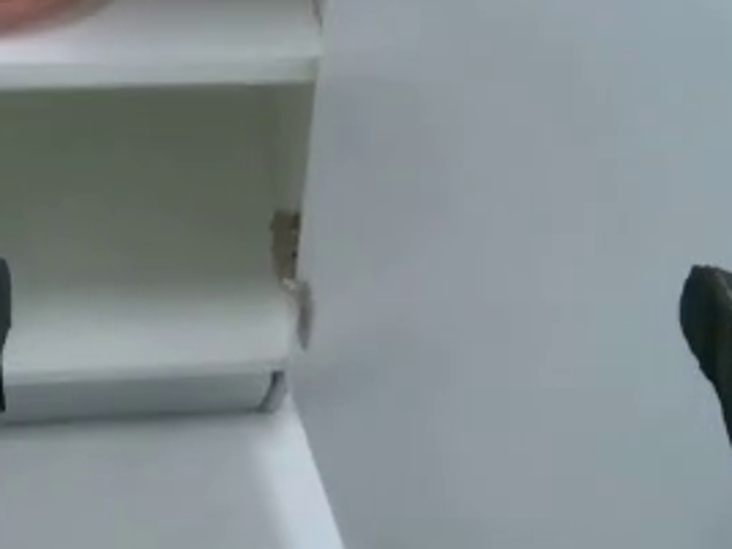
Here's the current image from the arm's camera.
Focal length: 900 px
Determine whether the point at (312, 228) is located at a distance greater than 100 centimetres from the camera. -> No
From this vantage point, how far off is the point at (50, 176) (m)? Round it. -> 0.81
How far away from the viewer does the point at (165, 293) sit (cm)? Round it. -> 75
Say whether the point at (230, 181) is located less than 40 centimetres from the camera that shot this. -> No
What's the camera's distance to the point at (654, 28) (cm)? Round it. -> 23
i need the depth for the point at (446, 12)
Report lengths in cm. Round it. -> 35
